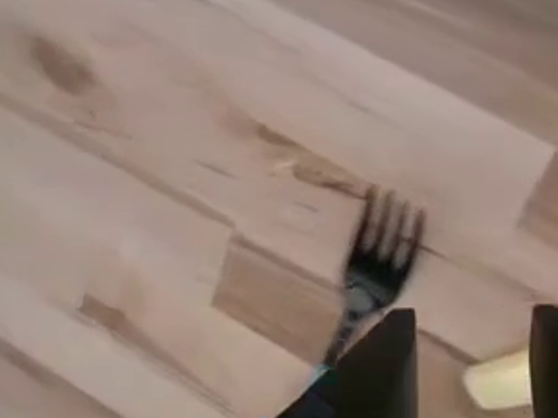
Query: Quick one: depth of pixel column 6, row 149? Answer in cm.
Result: 32.5 cm
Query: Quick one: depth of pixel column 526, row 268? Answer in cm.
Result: 21.8 cm
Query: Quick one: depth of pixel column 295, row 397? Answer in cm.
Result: 28.5 cm
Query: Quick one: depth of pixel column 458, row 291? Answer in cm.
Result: 23.3 cm
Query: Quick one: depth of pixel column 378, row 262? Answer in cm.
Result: 24.5 cm
